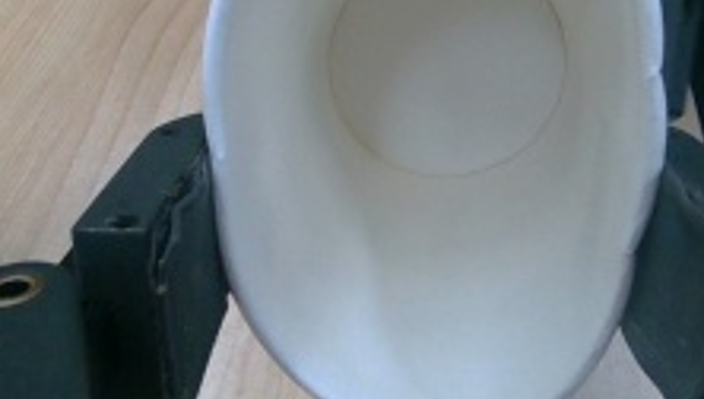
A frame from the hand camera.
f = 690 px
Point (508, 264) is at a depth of 11.4 centimetres.
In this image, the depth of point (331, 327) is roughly 10.3 centimetres.
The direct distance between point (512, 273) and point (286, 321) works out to 3.7 centimetres.
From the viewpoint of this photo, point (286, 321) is 10.0 centimetres away.
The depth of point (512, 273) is 11.1 centimetres.
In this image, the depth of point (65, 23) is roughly 28.4 centimetres.
